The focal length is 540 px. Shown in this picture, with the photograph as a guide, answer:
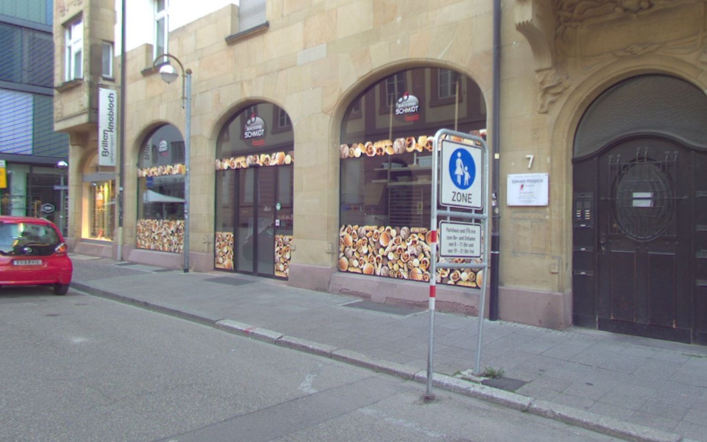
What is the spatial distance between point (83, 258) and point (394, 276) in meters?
12.0

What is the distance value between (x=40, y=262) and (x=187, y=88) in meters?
4.85

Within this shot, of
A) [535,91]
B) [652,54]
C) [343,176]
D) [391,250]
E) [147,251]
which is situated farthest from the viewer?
[147,251]

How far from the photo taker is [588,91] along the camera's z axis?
6415 mm

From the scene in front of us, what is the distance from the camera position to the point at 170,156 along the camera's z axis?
1642 centimetres

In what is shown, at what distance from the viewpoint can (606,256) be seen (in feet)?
21.5

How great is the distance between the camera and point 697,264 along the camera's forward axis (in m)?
5.88

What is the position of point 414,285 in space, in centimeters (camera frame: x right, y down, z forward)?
(94, 95, 827)

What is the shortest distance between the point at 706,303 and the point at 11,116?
1210 inches

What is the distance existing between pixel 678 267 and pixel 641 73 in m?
2.18

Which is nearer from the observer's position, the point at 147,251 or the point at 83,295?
the point at 83,295

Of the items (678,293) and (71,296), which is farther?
(71,296)

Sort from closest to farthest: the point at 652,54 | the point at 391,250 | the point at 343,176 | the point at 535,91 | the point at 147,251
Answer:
1. the point at 652,54
2. the point at 535,91
3. the point at 391,250
4. the point at 343,176
5. the point at 147,251

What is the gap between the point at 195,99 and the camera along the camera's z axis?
1251 centimetres

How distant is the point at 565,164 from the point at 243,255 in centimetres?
734

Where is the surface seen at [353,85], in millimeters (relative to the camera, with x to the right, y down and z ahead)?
(4, -2237, 9041)

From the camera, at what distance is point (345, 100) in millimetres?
9218

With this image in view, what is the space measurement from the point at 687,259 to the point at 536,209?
169cm

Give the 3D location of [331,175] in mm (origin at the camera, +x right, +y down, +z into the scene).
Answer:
(-394, -789, 9396)

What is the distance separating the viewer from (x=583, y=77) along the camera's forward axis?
20.9 feet

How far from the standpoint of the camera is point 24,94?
27.5 metres

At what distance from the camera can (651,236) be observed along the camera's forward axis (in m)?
6.19

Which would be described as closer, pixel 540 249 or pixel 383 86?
pixel 540 249
